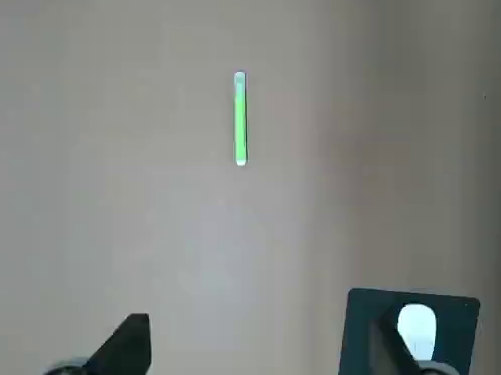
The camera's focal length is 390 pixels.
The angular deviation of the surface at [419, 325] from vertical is 88 degrees.
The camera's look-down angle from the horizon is 82 degrees.
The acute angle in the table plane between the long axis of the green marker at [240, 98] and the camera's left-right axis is 90 degrees.
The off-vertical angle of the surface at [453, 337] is 89 degrees.
